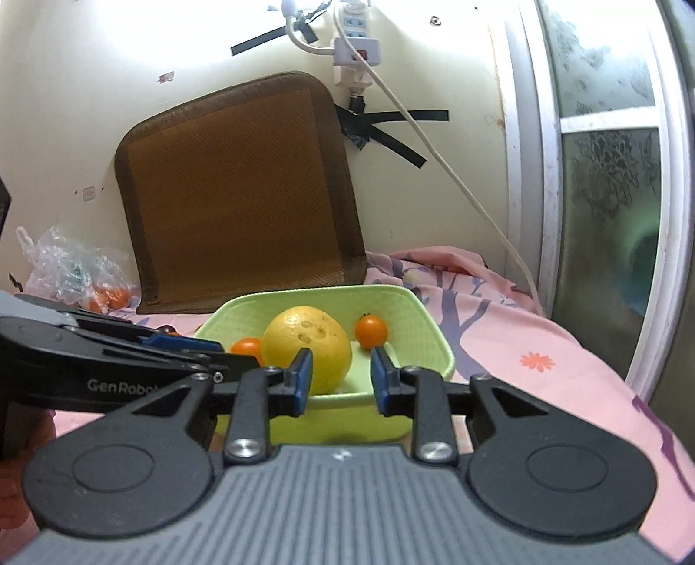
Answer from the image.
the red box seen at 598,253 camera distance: no red box in this image
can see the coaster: nope
